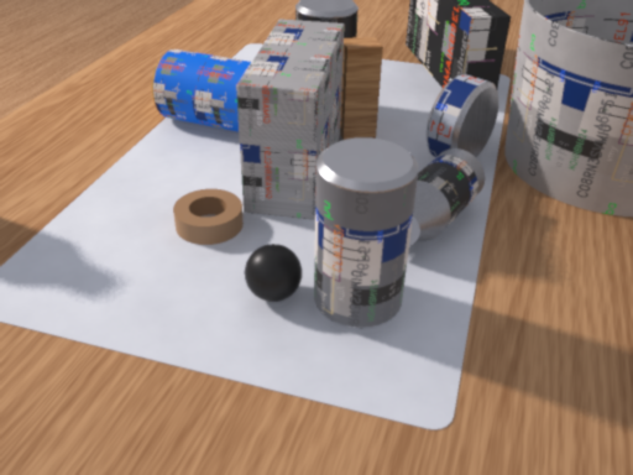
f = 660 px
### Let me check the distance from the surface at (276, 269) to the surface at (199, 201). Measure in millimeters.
Around 140 millimeters.

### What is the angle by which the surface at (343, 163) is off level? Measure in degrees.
Around 0 deg.

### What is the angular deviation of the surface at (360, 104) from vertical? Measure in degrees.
Around 0 deg.

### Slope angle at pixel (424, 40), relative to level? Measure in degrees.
Around 90 deg.

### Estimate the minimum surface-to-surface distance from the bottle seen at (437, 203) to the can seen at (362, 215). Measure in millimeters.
Around 28 millimeters.

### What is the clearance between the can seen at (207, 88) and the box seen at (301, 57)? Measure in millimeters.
Around 19 millimeters.

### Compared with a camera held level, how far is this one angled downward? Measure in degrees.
Around 36 deg.

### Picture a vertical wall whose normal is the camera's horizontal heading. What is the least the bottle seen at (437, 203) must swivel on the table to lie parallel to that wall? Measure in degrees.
Around 55 deg.

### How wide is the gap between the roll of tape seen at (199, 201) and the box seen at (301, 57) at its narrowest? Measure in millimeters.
Around 5 millimeters.

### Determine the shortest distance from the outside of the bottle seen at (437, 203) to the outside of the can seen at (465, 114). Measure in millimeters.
Around 24 millimeters.

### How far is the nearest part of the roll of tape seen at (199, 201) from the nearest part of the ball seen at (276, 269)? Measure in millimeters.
Around 59 millimeters.

